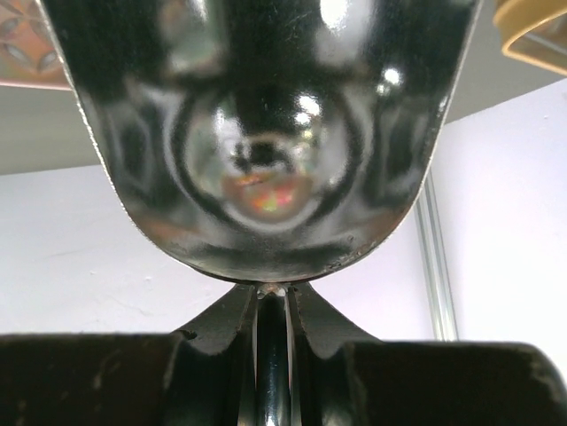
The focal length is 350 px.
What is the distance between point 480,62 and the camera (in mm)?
313

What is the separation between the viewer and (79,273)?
1.554 ft

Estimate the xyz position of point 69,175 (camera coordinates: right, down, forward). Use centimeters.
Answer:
(-29.5, -5.6, 47.4)

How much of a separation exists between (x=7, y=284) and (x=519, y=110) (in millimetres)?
735

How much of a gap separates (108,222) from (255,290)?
45.5 centimetres

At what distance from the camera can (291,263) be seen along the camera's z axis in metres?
0.089

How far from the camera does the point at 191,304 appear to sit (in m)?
0.520

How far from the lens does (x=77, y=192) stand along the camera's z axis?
476mm

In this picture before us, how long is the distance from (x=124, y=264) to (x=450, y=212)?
55.1 cm

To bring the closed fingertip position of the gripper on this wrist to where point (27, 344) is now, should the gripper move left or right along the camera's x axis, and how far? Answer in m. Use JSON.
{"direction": "left", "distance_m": 0.021}

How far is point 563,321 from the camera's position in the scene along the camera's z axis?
0.467 meters

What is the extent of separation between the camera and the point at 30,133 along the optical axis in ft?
0.976

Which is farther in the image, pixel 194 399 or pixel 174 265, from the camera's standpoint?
pixel 174 265

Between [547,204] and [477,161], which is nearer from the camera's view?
[547,204]

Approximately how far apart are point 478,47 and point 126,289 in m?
0.499

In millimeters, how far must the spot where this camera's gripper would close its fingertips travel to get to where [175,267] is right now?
401

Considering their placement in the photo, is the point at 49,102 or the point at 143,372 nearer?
the point at 143,372

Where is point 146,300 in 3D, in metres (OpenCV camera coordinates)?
(-0.198, 0.122, 0.500)

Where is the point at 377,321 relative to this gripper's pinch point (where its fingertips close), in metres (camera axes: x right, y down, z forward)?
(0.174, 0.170, 0.474)

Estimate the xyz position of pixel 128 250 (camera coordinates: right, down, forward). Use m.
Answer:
(-0.222, 0.050, 0.494)

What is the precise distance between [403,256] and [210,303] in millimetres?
360

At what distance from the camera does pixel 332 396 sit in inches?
1.19

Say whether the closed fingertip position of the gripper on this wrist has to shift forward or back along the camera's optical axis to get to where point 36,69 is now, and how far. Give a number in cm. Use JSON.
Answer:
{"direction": "back", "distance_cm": 4.0}

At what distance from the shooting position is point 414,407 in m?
0.030

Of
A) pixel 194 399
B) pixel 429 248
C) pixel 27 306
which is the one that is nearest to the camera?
pixel 194 399

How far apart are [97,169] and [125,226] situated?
8.9 centimetres

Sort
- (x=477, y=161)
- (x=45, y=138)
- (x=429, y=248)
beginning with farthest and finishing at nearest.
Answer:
(x=429, y=248) > (x=477, y=161) > (x=45, y=138)
